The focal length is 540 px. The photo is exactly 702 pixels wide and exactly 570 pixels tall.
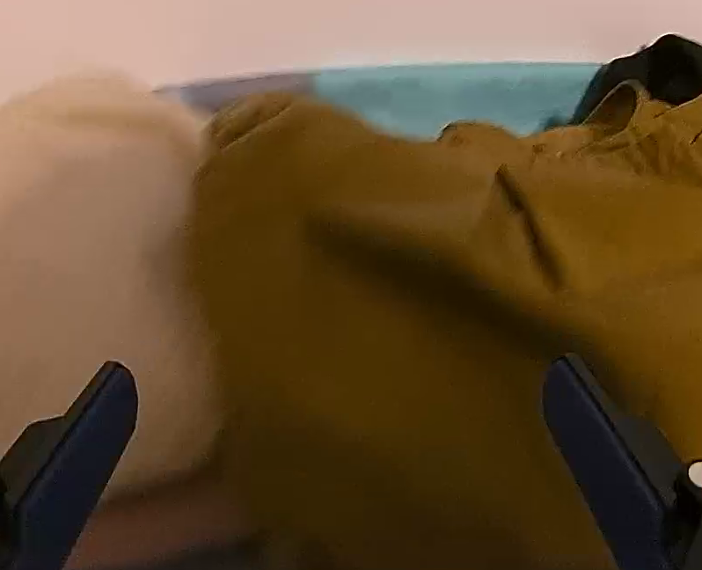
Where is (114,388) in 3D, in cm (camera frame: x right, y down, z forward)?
(-4.5, 2.1, 9.7)

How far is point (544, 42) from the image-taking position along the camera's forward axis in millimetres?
385

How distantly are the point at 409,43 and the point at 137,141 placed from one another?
217 millimetres

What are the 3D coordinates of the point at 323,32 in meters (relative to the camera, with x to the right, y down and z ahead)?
(-0.018, -0.168, 0.333)

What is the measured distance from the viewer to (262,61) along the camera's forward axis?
13.21 inches

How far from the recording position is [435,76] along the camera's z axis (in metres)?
0.370

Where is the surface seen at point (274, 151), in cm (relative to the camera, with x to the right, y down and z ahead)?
(-3.1, -5.4, 21.3)

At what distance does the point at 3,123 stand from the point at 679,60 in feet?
1.633

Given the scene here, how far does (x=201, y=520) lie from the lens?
17.1 cm

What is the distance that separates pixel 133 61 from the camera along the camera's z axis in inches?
12.07

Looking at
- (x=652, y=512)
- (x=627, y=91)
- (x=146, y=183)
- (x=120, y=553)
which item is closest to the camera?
(x=652, y=512)

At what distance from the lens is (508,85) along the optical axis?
0.388m

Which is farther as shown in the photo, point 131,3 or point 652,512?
point 131,3

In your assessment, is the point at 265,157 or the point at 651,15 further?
the point at 651,15

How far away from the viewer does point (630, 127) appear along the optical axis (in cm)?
32.4

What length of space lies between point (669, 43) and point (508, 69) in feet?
0.541

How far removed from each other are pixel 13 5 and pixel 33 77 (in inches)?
2.04

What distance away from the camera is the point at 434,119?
0.382 metres

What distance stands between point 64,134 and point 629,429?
0.809 ft

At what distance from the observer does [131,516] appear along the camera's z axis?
0.538ft

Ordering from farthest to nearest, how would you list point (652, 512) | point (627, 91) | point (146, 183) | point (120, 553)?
point (627, 91), point (146, 183), point (120, 553), point (652, 512)

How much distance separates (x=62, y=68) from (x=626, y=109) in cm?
39.6

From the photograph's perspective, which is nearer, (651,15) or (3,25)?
(3,25)
